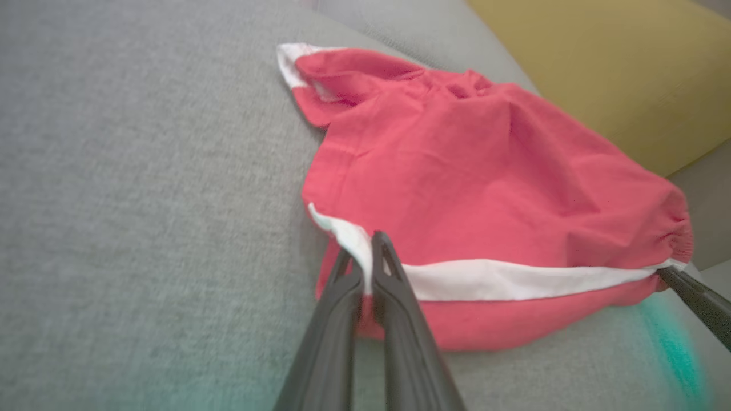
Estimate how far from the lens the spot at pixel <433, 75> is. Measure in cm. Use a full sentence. From where the picture was taken, the spot at pixel <433, 75> is about 21.3 centimeters away.
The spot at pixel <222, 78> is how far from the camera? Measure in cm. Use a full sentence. Seen from the camera, the spot at pixel <222, 78> lies at a depth of 14.7 centimeters.
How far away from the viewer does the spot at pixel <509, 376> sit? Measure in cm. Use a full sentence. The spot at pixel <509, 376> has a depth from the camera of 13.1 centimeters.
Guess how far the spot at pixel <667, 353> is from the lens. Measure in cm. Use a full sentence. Relative to the camera, the spot at pixel <667, 353> sits at a depth of 21.1 centimeters.
